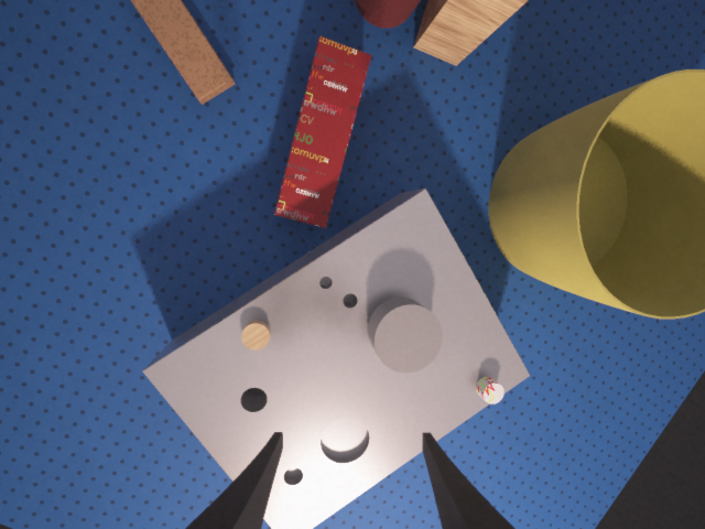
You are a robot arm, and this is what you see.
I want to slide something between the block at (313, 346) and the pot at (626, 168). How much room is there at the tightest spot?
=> 1.7 inches
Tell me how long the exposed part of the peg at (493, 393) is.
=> 0.4 inches
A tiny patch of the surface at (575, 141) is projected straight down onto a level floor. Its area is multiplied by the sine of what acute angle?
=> 1°
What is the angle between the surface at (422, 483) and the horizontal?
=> 0°
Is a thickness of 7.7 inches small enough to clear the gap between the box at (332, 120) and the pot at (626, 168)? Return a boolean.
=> false
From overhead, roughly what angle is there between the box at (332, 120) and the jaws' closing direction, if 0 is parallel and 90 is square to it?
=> 74°
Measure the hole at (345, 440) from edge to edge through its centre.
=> 1.3 inches
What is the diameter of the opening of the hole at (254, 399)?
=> 0.6 inches
